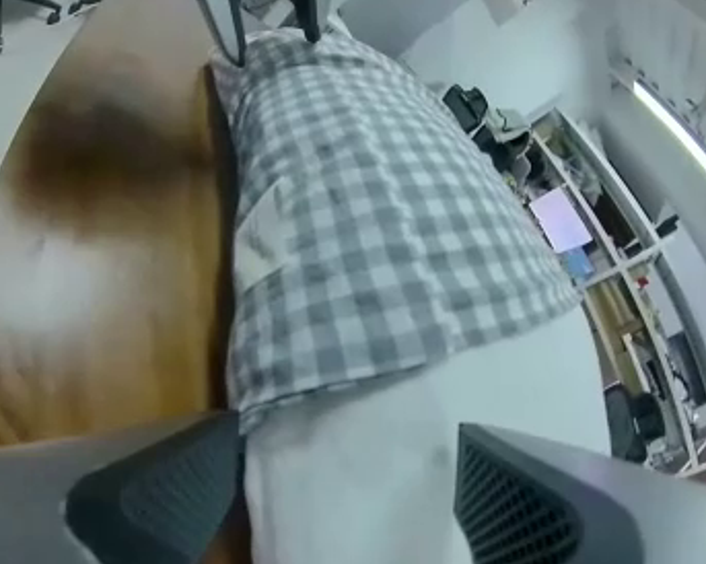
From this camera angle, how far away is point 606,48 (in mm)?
1954

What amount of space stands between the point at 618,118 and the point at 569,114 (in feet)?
2.024

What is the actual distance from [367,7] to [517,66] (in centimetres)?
152.3

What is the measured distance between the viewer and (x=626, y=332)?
197.4cm

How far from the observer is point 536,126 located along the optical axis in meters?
2.654

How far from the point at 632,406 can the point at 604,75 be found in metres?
3.019

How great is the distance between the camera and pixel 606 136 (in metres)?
2.824

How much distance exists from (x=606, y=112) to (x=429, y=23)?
265.1 cm

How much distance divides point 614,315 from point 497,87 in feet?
6.937

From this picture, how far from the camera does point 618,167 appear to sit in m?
2.906

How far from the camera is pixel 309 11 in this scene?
0.733ft

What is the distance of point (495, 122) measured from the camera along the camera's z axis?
5.072ft

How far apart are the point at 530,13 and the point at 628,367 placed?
276.9 cm

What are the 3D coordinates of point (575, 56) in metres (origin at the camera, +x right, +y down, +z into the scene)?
(1.957, -1.969, 2.035)

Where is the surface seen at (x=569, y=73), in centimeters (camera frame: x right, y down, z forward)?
(197.4, -189.4, 219.1)

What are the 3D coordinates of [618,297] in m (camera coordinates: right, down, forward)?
(2.115, 0.142, 2.071)

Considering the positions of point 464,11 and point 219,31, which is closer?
point 219,31

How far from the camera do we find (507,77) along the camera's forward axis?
7.162ft

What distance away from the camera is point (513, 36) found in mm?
1846
